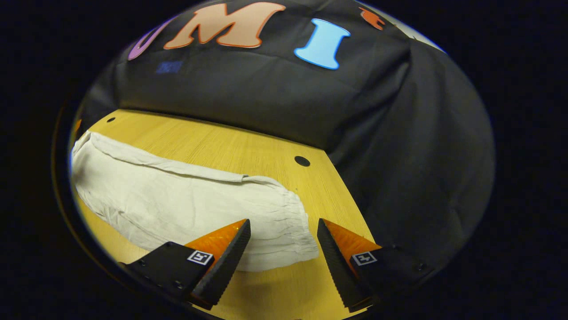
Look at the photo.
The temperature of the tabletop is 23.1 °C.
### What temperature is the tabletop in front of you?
The tabletop is at 23.1 °C.

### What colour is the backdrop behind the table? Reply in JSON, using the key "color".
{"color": "black"}

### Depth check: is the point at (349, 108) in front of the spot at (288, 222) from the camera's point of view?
No

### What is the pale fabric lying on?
The pale fabric is lying on a wooden table.

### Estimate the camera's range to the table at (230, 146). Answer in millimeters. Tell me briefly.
The depth of the table at (230, 146) is 402 millimeters.

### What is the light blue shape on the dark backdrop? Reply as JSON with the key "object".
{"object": "letter I"}

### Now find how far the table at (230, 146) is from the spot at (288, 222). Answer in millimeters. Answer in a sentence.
As the crow flies, the spot at (288, 222) to the table at (230, 146) is 292 millimeters.

